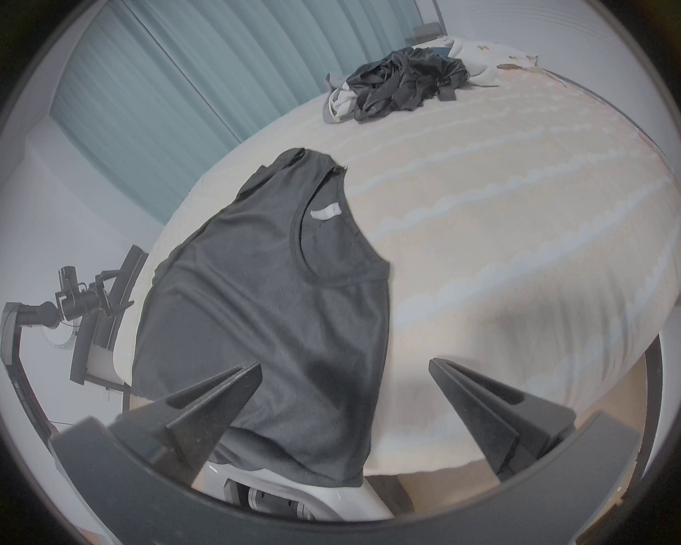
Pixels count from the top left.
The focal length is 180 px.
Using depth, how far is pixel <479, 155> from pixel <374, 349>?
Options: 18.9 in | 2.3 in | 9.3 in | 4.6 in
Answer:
9.3 in
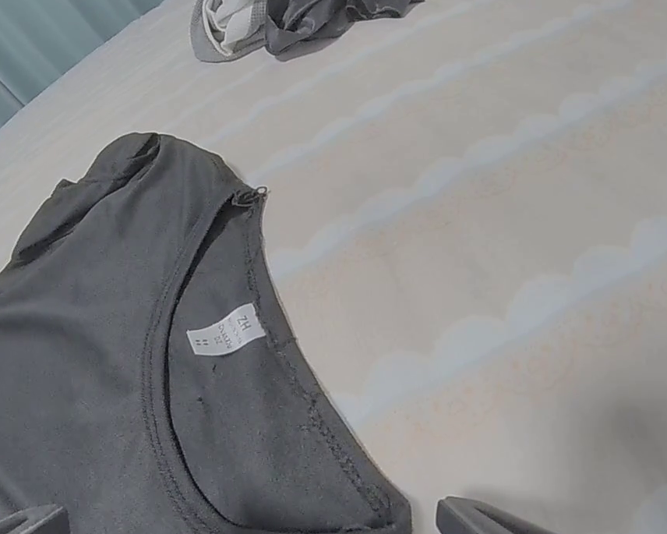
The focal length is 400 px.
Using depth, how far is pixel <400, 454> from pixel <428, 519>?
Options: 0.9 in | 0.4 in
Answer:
0.9 in
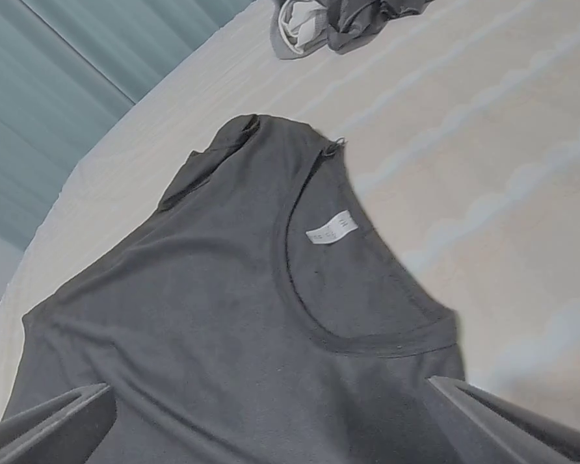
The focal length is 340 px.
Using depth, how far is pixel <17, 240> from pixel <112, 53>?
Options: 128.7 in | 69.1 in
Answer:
69.1 in
